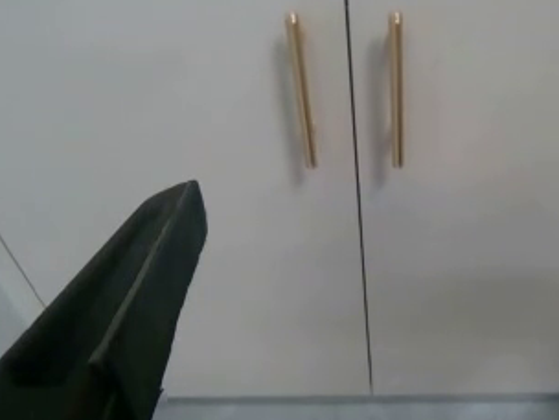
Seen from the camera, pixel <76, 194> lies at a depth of 24.6 inches.
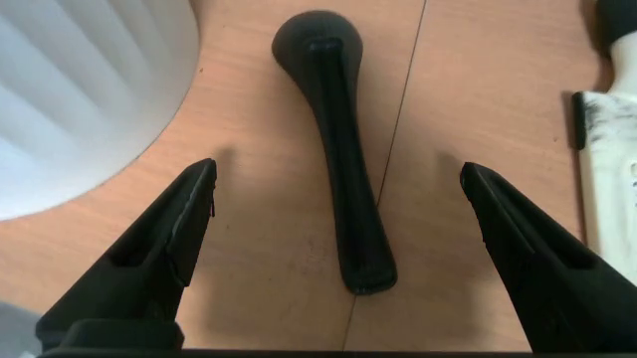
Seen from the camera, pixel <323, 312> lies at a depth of 5.2 inches.
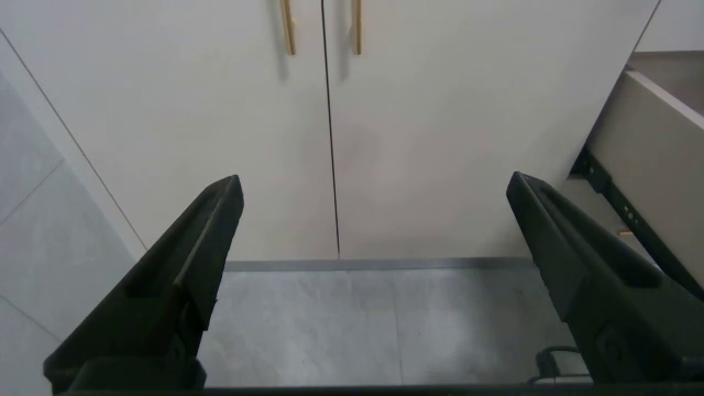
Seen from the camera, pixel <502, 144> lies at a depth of 22.0 inches.
